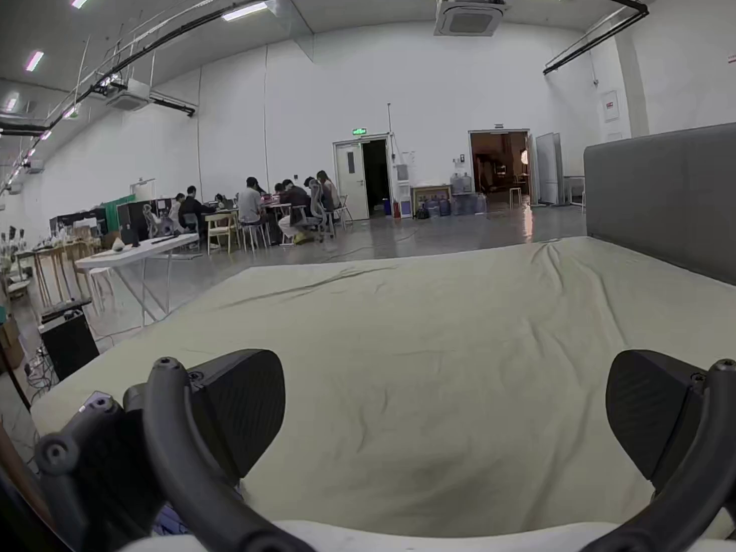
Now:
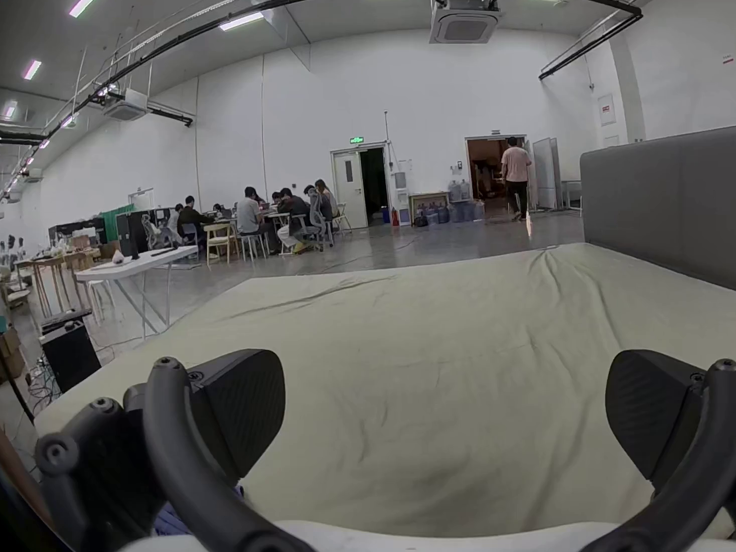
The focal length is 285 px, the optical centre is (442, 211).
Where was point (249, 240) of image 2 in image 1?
[250, 230]
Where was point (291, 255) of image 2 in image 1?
[291, 245]
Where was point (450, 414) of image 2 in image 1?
[451, 404]
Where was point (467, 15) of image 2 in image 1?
[472, 7]
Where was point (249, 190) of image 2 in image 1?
[251, 180]
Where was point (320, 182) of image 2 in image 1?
[321, 174]
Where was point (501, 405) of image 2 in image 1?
[503, 395]
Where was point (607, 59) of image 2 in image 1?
[612, 56]
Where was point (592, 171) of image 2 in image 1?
[596, 164]
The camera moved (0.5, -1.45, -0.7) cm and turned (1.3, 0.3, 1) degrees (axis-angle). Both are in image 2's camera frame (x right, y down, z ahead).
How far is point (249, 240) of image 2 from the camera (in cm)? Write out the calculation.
Match in image 1: (250, 230)
Lens distortion: too large to triangulate
Estimated depth ≈ 420.1 cm
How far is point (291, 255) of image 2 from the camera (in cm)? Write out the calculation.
Match in image 1: (291, 245)
Lens distortion: too large to triangulate
Estimated depth ≈ 444.4 cm
